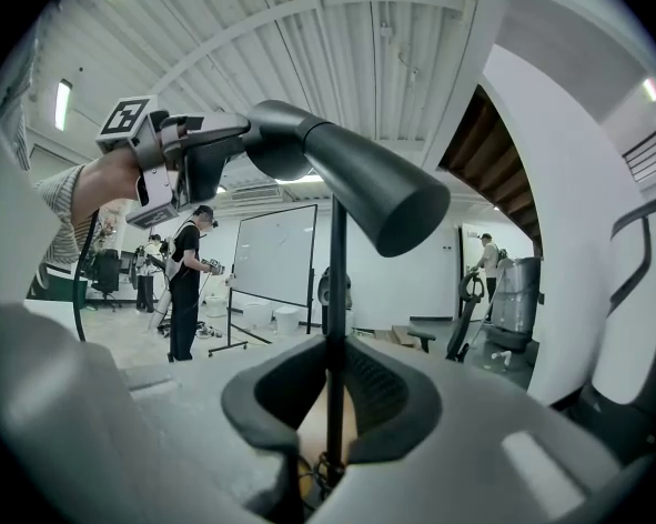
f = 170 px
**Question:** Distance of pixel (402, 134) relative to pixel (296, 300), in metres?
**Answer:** 2.386 m

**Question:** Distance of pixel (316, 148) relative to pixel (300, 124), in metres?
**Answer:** 0.056 m

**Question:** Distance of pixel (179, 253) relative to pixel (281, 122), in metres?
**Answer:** 1.681 m

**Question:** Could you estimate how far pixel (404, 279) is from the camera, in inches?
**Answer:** 129.2 in

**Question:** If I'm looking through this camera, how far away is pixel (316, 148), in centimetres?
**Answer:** 11.4 cm

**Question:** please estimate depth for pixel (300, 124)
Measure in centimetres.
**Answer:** 13.6 cm

